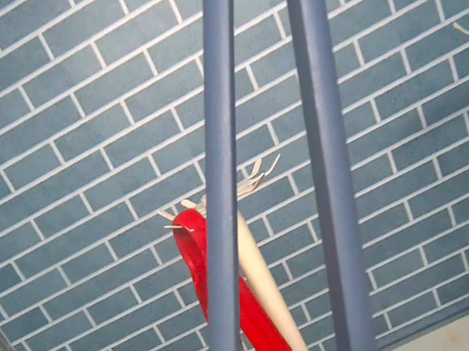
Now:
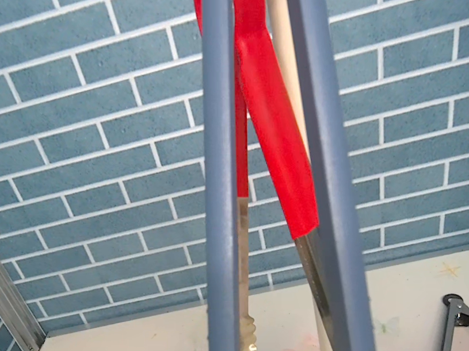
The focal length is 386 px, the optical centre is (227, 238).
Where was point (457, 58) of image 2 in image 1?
[397, 171]
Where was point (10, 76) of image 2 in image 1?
[62, 265]
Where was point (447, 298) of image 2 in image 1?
out of view
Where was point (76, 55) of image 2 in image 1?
[109, 239]
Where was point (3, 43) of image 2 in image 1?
[56, 243]
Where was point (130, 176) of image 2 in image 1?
[162, 320]
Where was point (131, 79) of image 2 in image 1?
[152, 246]
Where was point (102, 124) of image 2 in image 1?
[134, 284]
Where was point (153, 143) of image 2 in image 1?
[176, 290]
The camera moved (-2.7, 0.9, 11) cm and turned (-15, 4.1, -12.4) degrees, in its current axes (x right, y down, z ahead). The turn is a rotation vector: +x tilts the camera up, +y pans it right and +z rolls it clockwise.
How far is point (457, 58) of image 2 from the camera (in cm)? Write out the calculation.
Same point in image 1: (397, 171)
Lens distortion: small, but non-square pixels can throw off triangulation
Depth by eye ≈ 49.1 cm
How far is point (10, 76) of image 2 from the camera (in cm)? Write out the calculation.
Same point in image 1: (62, 265)
Lens distortion: small, but non-square pixels can throw off triangulation
Depth by eye ≈ 49.6 cm
